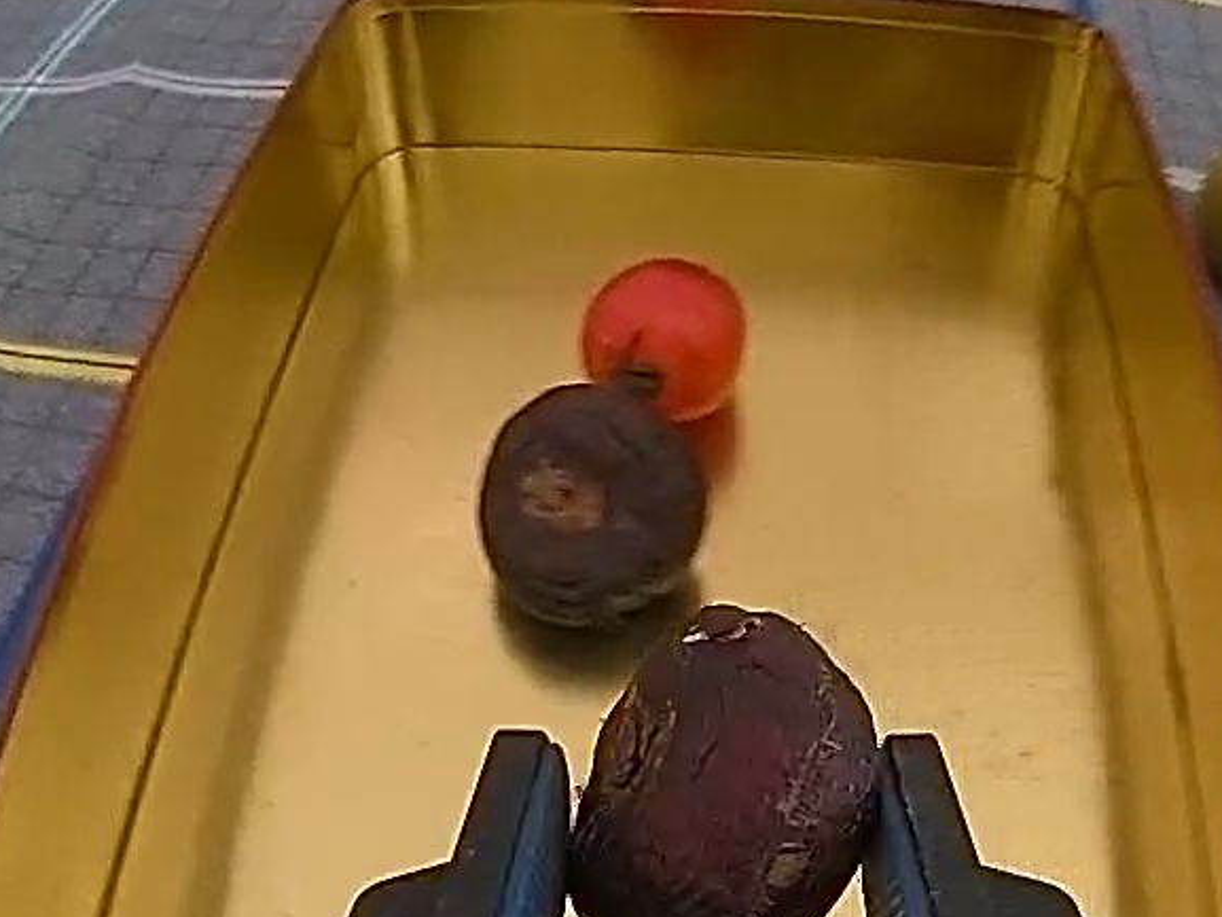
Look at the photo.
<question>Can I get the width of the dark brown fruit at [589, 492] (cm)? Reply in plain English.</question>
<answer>To fit around the dark brown fruit at [589, 492], the fingers should spread 3.8 cm.</answer>
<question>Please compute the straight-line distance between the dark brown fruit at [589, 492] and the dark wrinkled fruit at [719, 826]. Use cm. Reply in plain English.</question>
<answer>A string stretched from the dark brown fruit at [589, 492] to the dark wrinkled fruit at [719, 826] would measure 11.6 cm.</answer>
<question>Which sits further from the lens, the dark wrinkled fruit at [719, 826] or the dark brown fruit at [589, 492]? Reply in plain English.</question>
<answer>Measured from the camera, the farther of the dark brown fruit at [589, 492] and the dark wrinkled fruit at [719, 826] is the dark brown fruit.</answer>
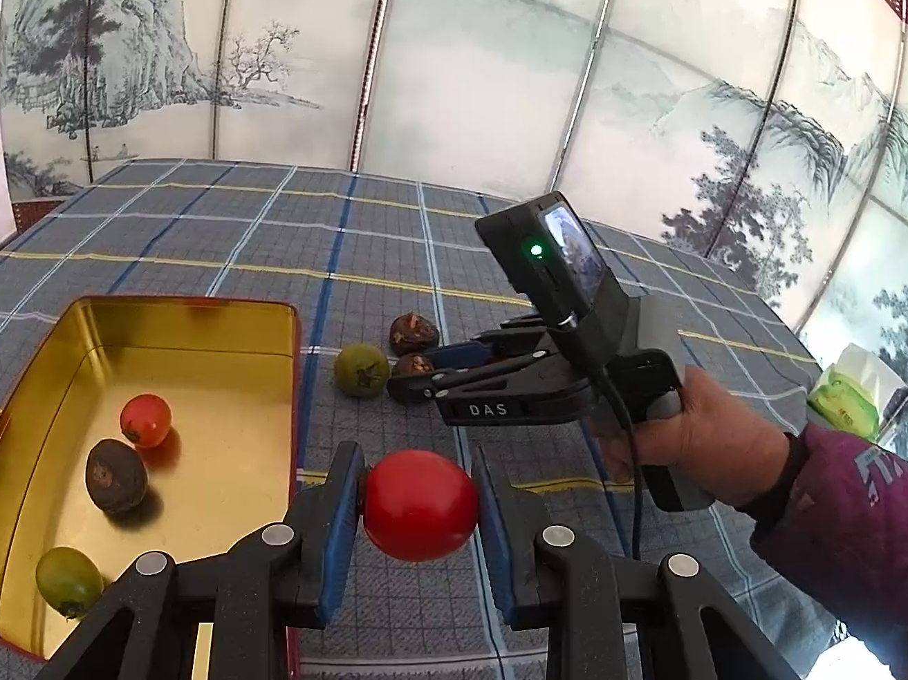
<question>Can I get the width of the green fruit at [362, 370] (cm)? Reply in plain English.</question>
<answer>To fit around the green fruit at [362, 370], the fingers should spread 3.6 cm.</answer>
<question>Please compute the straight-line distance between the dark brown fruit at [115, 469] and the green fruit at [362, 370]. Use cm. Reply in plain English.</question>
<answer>A string stretched from the dark brown fruit at [115, 469] to the green fruit at [362, 370] would measure 16.3 cm.</answer>
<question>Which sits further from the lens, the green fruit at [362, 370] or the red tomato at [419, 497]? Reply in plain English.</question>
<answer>Measured from the camera, the farther of the red tomato at [419, 497] and the green fruit at [362, 370] is the green fruit.</answer>
